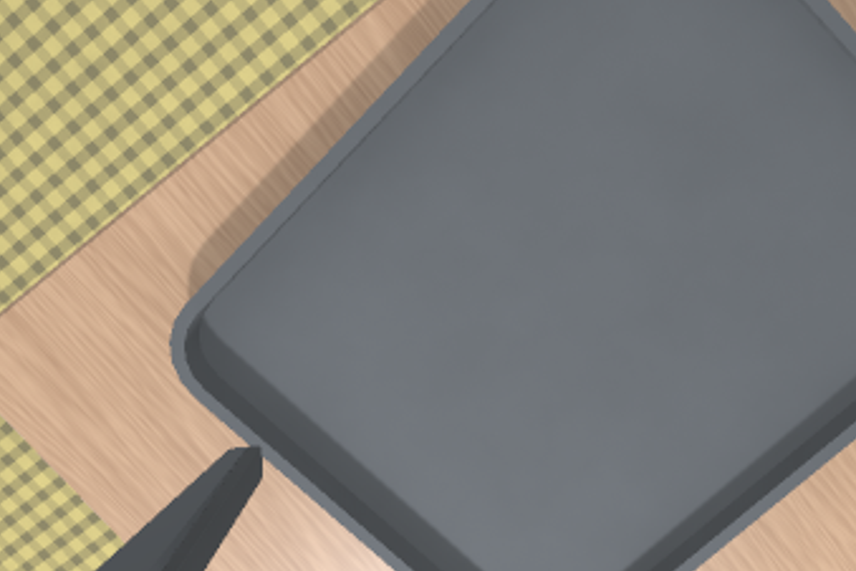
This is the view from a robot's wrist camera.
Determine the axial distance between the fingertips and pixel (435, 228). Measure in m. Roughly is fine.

0.30 m.

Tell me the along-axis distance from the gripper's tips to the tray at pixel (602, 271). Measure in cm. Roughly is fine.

30 cm.

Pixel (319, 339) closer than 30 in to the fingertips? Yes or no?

Yes.

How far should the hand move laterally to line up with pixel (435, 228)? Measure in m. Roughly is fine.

Left by 0.07 m.

